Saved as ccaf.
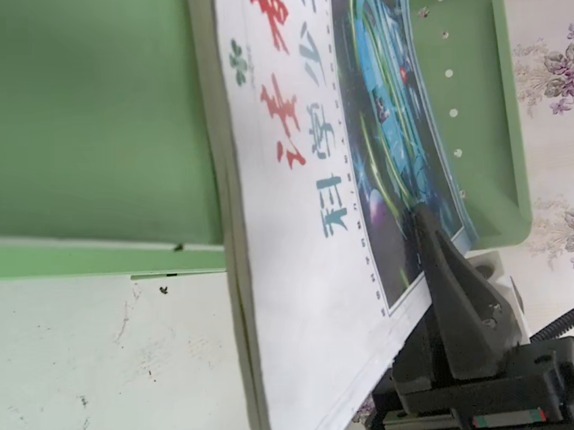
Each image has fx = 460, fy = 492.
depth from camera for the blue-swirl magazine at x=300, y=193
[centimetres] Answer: 12.6 centimetres
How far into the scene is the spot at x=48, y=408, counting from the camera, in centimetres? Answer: 37.0 centimetres
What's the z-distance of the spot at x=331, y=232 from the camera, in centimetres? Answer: 14.2 centimetres
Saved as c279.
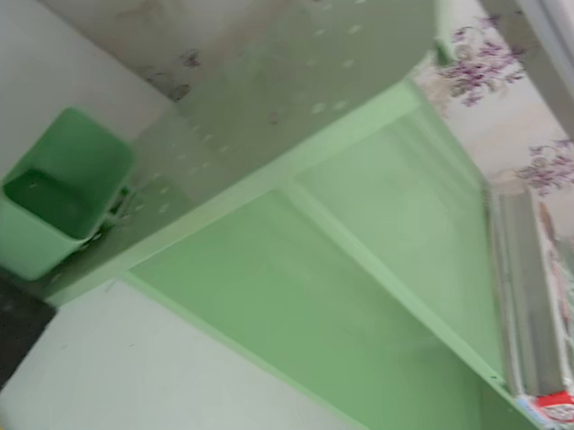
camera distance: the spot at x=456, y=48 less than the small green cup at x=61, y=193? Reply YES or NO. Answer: NO
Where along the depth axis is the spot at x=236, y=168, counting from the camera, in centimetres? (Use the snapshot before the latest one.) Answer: 9.9 centimetres
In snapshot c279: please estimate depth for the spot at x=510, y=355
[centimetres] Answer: 31.5 centimetres
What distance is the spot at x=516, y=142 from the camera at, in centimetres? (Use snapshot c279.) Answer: 62.5 centimetres
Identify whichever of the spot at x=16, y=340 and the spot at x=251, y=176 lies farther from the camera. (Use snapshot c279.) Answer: the spot at x=16, y=340
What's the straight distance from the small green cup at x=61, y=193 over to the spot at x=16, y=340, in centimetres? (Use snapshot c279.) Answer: 12.4 centimetres
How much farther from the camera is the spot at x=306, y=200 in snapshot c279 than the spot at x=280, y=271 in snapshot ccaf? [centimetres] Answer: 10.5 centimetres
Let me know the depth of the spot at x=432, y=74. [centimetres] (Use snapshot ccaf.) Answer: 35.3 centimetres
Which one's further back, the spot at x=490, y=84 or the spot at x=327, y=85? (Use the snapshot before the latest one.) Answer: the spot at x=490, y=84
